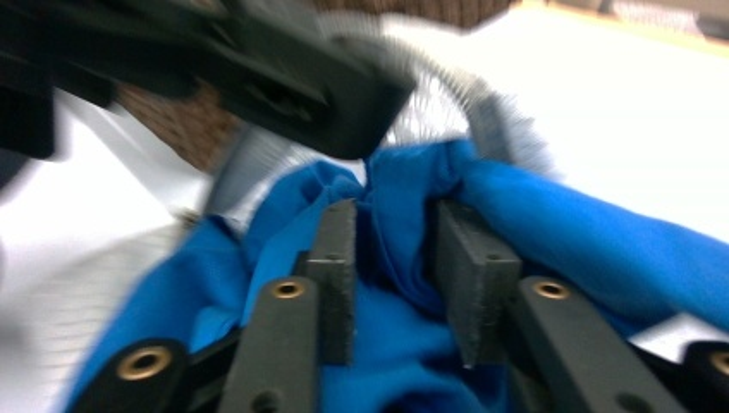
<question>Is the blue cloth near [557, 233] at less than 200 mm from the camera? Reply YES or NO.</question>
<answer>YES.</answer>
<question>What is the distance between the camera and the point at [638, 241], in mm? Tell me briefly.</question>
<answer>Somewhere near 65 mm.</answer>
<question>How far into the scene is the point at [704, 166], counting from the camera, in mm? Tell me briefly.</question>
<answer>About 213 mm from the camera.</answer>
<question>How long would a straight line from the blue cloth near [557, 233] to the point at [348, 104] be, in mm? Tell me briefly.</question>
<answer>About 47 mm, straight-line.</answer>
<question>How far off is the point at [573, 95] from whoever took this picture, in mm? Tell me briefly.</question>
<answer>I'd say 268 mm.</answer>
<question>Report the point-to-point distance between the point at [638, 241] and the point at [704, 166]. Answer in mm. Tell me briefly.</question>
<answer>Close to 210 mm.</answer>
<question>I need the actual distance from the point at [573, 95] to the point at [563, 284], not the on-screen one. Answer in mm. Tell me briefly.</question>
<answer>Roughly 248 mm in a straight line.</answer>
